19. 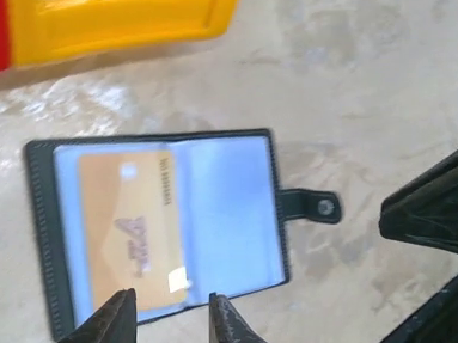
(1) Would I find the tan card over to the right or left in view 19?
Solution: left
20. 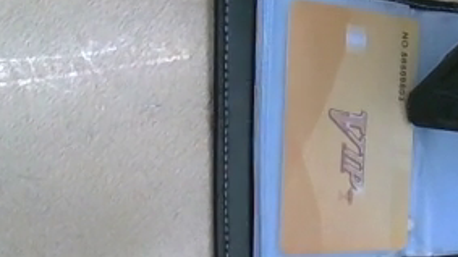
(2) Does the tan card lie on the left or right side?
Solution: right
